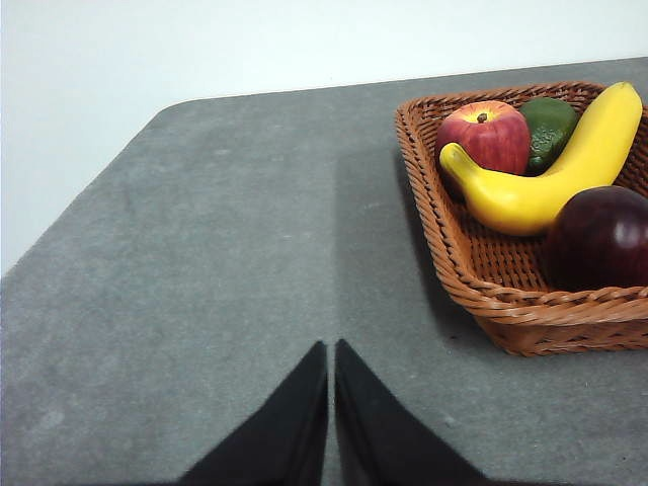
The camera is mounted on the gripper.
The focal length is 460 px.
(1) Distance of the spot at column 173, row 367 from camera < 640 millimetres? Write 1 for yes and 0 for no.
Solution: 1
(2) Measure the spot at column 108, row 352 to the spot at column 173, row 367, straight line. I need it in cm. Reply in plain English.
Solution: In the real scene, the spot at column 108, row 352 and the spot at column 173, row 367 are separated by 4.7 centimetres, point to point.
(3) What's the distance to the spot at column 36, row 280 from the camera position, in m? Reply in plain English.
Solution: In this image, the depth of the spot at column 36, row 280 is roughly 0.356 metres.
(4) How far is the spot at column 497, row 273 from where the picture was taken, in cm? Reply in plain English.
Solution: Looking through the camera, the spot at column 497, row 273 is about 29.7 centimetres away.
